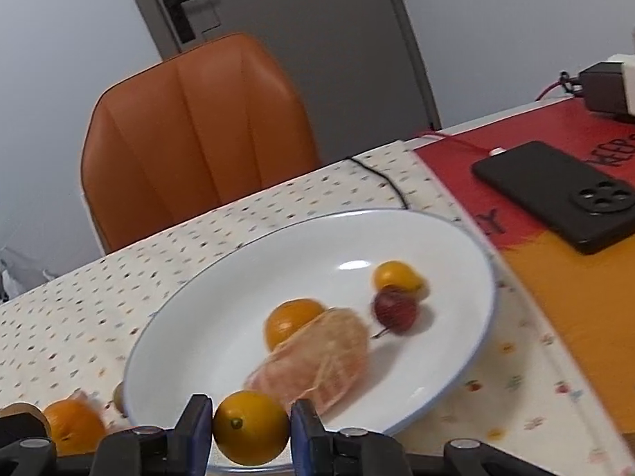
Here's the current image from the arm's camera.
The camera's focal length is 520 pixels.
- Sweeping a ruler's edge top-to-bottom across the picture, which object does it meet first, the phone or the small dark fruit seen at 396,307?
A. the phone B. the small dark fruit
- A
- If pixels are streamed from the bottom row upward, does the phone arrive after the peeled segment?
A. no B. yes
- B
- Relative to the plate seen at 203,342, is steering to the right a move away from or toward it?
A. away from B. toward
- A
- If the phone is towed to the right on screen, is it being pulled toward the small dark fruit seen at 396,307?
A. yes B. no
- B
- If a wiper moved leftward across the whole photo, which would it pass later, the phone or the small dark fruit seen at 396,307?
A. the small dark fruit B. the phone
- A
